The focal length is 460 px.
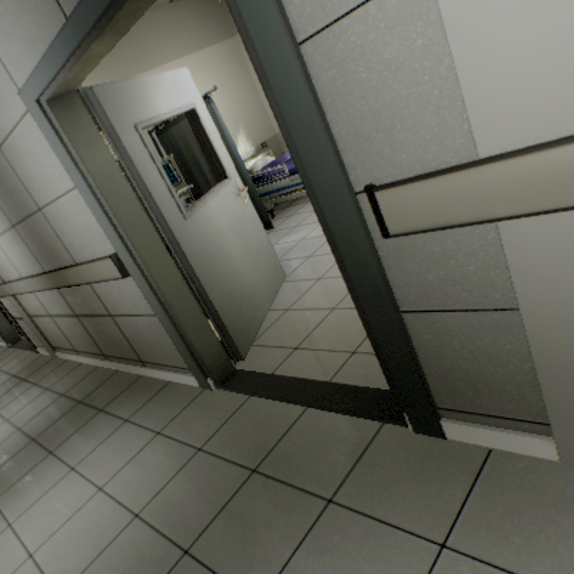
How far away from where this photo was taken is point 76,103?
8.52 feet

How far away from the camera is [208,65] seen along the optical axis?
721 cm

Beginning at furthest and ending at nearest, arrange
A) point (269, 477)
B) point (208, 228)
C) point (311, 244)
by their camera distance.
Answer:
point (311, 244), point (208, 228), point (269, 477)

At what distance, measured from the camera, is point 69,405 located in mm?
4078

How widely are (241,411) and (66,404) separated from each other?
2.28 metres

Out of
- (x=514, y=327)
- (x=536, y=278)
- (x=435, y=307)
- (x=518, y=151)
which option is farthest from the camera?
(x=435, y=307)

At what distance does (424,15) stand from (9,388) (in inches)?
236

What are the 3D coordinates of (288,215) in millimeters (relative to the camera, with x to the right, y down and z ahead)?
(-10, -1039, 6972)

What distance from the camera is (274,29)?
4.75 ft

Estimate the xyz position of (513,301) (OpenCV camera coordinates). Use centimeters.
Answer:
(69, 5, 150)

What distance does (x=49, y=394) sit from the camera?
4.59 metres

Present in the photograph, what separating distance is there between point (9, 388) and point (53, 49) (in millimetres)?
4715

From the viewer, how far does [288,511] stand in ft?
6.45

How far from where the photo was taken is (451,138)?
4.42 feet

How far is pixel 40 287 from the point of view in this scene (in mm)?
4312

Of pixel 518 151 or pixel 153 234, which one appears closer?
pixel 518 151

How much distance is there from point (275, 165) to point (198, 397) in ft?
15.4

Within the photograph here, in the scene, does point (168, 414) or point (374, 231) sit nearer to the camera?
point (374, 231)

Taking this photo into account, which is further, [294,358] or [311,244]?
[311,244]

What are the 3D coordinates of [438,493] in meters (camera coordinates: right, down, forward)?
(0.58, 0.80, 1.77)

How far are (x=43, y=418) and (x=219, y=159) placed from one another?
2900mm

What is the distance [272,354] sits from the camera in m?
3.32

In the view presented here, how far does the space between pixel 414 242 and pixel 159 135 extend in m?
5.42
